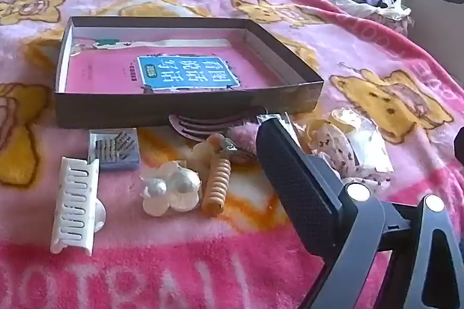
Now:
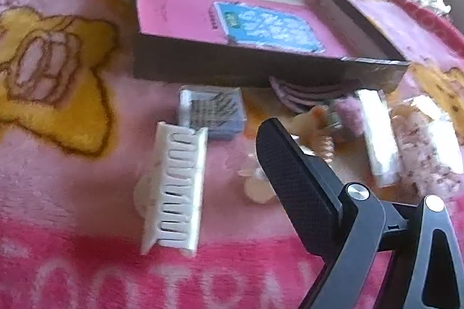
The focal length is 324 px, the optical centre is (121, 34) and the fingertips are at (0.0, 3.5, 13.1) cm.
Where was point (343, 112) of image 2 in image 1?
[238, 136]
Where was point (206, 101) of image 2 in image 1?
[108, 140]
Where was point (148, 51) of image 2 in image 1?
[67, 106]
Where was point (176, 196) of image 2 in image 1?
[74, 208]
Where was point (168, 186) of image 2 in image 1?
[67, 201]
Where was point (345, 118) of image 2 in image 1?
[239, 141]
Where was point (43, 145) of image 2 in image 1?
out of view
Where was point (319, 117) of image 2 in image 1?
[215, 143]
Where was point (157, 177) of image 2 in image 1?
[60, 195]
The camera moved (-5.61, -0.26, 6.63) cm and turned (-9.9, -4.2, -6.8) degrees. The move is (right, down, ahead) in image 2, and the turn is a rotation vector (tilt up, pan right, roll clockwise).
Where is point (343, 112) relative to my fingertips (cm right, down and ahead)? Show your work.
Match in image 1: (238, 136)
Lens distortion: too large to triangulate
Depth ≈ 19.9 cm
Right of the camera ≈ 17.0 cm
Down from the camera ≈ 6.0 cm
Offset = (right, down, depth) − fingertips = (17.0, 6.0, 19.9) − (0.0, 3.5, 13.1) = (17.0, 2.5, 6.8) cm
Is that point where the fingertips would close? no
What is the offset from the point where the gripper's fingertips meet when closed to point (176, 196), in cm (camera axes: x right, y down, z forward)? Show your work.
Match in image 1: (74, 208)
Lens distortion: too large to triangulate
Depth ≈ 14.5 cm
Right of the camera ≈ 2.8 cm
Down from the camera ≈ 8.1 cm
Offset = (right, down, depth) − fingertips = (2.8, 8.1, 14.5) − (0.0, 3.5, 13.1) = (2.8, 4.6, 1.4) cm
Is that point where the fingertips would close? no
